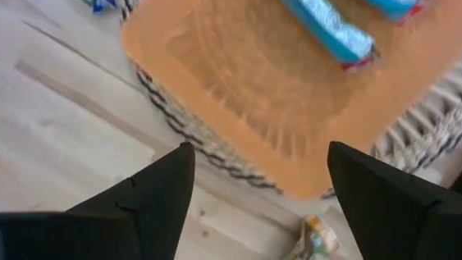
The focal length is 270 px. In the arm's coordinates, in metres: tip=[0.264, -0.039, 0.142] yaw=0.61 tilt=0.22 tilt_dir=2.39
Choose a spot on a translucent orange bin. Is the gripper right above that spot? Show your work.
Translucent orange bin: at (253, 88)
Where the gripper would land: (261, 106)
Error right in the picture ≈ -0.008 m
Error up in the picture ≈ 0.017 m
Picture right, in the arm's axes = (cos(yaw), sin(yaw)) = (cos(0.61), sin(0.61)) = (0.820, 0.573)
Picture up, in the arm's axes = (-sin(yaw), cos(yaw)) = (-0.573, 0.820)
Move = error right × picture right + error up × picture up = -0.008 × (0.820, 0.573) + 0.017 × (-0.573, 0.820) = (-0.016, 0.009) m
Goal = tip + move = (0.264, -0.039) + (-0.016, 0.009) = (0.248, -0.030) m
Length of the move = √((-0.016)² + 0.009²) = 0.018 m
Lined up (within 0.02 m)? 0.018 < 0.02, so yes
